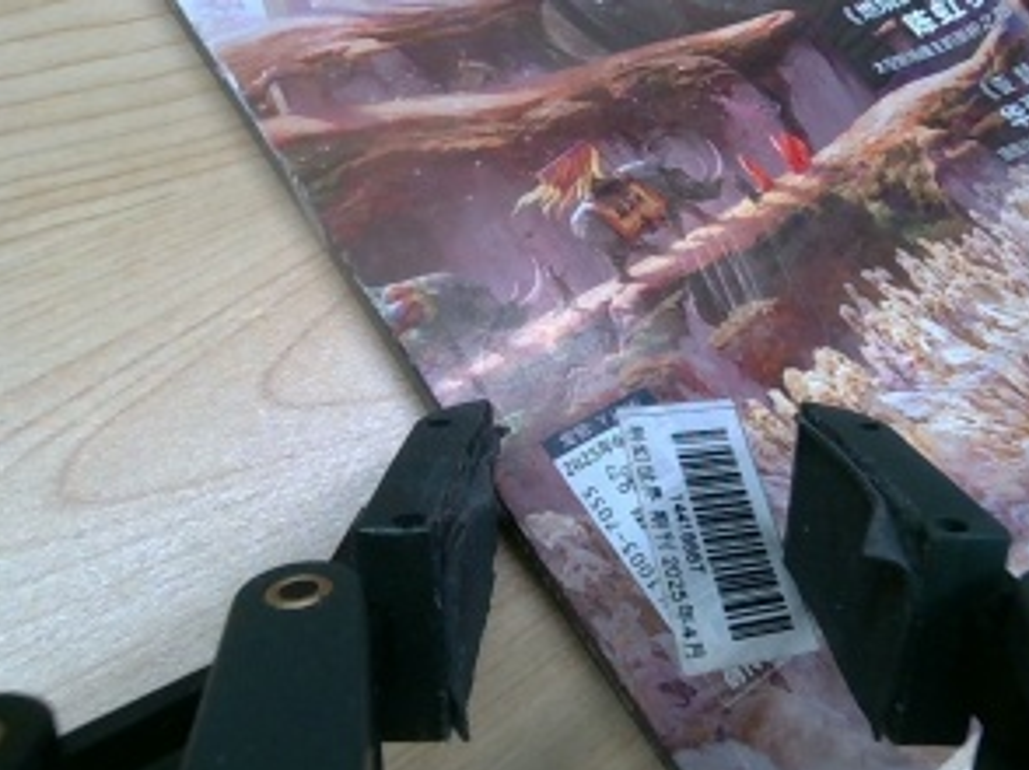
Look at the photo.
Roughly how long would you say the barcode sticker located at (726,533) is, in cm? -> around 3.5 cm
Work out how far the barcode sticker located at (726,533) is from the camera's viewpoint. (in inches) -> around 3.9 in
